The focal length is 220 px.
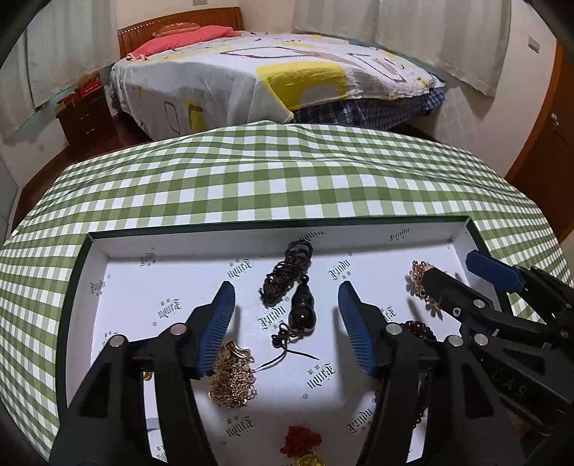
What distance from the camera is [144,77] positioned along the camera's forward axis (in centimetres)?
58.6

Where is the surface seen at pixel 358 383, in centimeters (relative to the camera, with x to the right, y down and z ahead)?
(4.4, 9.5, 10.9)

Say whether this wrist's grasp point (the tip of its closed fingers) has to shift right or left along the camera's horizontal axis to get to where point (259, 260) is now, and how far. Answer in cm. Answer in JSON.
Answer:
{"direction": "left", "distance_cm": 2.0}

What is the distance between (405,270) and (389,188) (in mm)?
87

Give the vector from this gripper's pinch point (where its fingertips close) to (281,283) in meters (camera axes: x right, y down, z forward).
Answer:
(-0.003, -0.001, 0.009)

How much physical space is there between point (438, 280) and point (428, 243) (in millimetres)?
76

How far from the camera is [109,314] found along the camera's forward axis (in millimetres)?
122

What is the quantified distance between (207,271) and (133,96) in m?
1.261

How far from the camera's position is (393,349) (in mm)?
64

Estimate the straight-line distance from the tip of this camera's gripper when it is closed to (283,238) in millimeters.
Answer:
36

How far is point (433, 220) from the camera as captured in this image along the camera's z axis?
152 mm

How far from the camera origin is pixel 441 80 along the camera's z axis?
919mm

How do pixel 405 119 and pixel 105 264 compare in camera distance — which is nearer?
pixel 105 264

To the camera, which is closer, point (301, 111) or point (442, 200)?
point (442, 200)

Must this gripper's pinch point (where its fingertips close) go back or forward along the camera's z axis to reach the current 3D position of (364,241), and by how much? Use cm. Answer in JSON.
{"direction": "forward", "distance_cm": 3.0}

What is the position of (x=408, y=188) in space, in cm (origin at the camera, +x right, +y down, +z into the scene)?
(12.9, -4.5, 20.8)

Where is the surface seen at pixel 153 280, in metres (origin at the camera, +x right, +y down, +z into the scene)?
(-0.102, 0.037, 0.144)

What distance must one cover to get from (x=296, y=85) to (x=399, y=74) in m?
0.739

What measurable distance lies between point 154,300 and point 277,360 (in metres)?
0.096

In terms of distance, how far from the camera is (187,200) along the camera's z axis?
7.56 inches

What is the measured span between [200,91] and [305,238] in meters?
0.433

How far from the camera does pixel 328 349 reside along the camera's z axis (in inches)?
4.87

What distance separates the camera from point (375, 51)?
888mm

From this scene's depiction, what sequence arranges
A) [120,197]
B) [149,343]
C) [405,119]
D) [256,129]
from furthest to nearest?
[405,119], [256,129], [120,197], [149,343]

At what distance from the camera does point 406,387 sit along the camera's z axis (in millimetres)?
46

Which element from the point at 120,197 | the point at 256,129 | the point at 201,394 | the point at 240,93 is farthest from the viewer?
the point at 240,93

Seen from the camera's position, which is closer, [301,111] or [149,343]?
[149,343]
